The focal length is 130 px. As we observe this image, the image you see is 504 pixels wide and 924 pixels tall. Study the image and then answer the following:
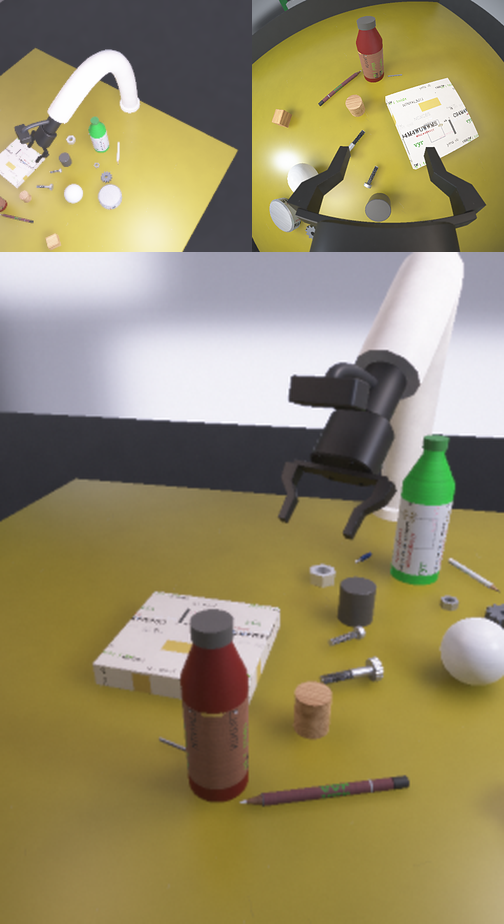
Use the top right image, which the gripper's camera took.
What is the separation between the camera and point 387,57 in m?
0.318

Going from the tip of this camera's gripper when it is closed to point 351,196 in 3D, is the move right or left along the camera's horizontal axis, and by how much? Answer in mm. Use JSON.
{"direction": "left", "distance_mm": 61}

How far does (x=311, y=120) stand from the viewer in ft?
0.925

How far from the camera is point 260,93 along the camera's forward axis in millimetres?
333

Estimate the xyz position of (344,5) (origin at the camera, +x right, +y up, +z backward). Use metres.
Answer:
(-0.160, 0.540, -0.397)

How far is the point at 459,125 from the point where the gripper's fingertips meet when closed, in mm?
196

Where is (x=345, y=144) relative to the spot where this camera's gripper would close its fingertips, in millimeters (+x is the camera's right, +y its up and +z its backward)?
(-75, -15, -153)

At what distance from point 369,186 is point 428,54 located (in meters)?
0.367

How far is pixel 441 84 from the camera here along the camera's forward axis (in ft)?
0.836

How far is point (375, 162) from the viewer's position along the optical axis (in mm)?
246

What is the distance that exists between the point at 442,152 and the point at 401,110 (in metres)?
0.110

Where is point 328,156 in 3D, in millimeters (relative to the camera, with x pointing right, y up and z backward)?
(-104, -64, -255)

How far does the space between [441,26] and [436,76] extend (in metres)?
0.287

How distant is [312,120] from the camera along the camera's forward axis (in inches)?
11.08

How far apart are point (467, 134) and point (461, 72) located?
194mm

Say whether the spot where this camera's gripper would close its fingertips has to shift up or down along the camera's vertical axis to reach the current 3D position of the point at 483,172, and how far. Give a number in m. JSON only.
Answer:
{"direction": "down", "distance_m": 0.086}

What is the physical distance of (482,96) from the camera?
0.881 ft

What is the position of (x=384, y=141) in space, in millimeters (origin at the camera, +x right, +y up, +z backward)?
(13, -31, -256)

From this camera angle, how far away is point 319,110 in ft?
0.942

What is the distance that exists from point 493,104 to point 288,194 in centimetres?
59.1

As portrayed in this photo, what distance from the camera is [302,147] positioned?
0.265m

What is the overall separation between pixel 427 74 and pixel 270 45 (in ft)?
2.350
